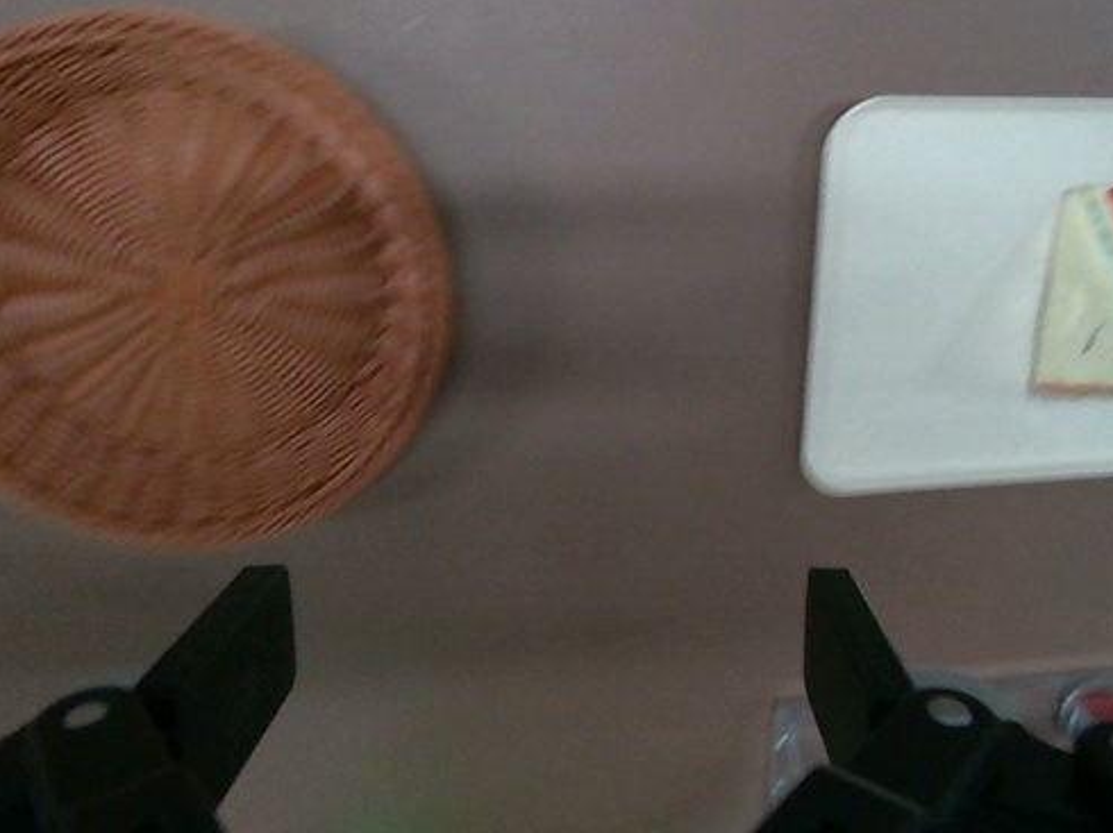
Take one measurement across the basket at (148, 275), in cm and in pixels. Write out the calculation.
True size ≈ 29.2 cm
Edges: (171, 14), (171, 543)
Size in pixels = 543 - 14 = 529 px
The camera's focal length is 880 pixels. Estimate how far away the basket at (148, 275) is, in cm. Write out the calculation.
Distance = focal length * true size / size in pixels = 880 * 29.2 / 529 = 48.6 cm
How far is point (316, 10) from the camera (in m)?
0.481
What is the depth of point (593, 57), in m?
0.511
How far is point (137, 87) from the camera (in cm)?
46.3
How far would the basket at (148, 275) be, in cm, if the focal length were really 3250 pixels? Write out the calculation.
Distance = focal length * true size / size in pixels = 3250 * 29.2 / 529 = 179.4 cm
